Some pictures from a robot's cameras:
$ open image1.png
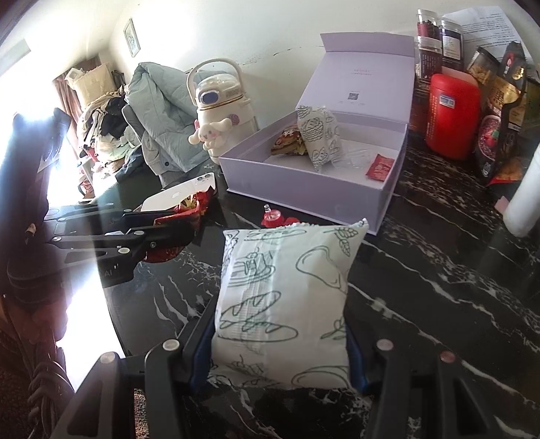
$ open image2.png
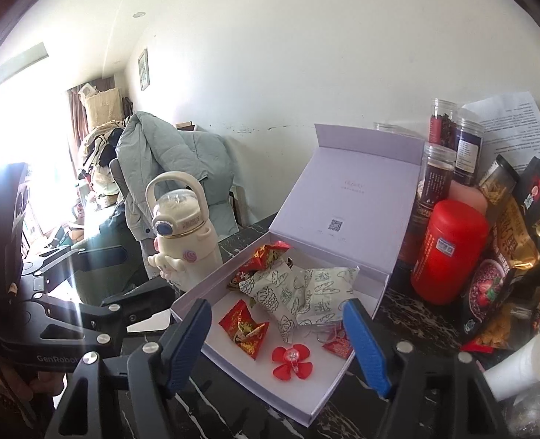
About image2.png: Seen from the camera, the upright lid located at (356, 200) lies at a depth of 37.0 centimetres.
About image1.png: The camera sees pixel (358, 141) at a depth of 39.1 centimetres.
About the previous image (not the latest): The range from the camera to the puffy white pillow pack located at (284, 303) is 8.0 centimetres.
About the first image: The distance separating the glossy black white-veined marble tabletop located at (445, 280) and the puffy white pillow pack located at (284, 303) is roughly 18.9 centimetres.
